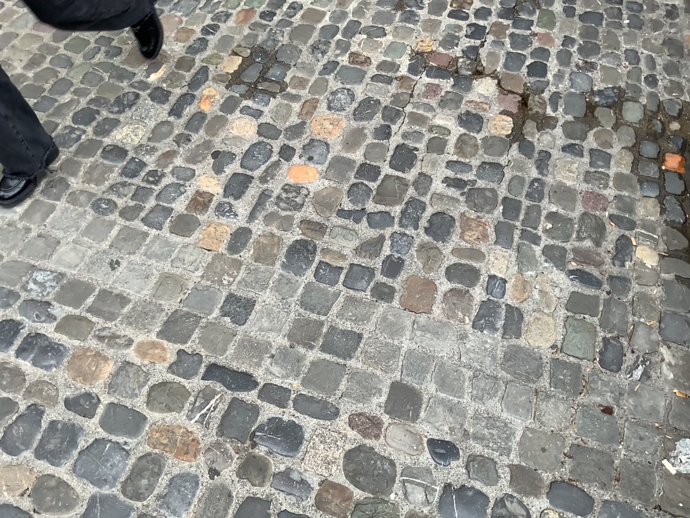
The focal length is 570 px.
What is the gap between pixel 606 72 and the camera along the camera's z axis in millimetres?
2240

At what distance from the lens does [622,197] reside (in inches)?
73.7

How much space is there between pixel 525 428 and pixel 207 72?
5.57ft

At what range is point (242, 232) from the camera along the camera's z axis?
1.77 m

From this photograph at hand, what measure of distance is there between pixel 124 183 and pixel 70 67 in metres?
0.69

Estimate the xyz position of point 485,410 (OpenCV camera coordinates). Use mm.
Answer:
(373, 383, 1458)

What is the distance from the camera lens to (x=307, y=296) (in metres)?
1.64

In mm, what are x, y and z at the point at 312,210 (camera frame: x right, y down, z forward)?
(-84, -156, 1818)

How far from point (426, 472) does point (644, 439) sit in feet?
1.85

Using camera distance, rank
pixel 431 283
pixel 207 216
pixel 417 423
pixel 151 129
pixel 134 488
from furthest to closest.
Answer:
pixel 151 129, pixel 207 216, pixel 431 283, pixel 417 423, pixel 134 488

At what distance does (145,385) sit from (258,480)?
15.2 inches

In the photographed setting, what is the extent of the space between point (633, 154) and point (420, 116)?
751 millimetres

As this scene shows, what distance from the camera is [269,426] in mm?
1417

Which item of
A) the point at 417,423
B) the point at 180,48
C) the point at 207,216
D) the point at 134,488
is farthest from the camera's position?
the point at 180,48

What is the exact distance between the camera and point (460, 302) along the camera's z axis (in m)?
1.64

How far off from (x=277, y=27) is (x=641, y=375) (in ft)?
6.15

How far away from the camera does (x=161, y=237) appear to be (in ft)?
5.78

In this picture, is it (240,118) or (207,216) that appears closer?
(207,216)

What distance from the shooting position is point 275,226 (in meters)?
1.78

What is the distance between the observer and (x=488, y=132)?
2039mm

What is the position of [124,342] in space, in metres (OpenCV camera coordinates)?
(-0.58, 0.22, 1.54)

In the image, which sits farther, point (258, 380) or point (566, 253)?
point (566, 253)
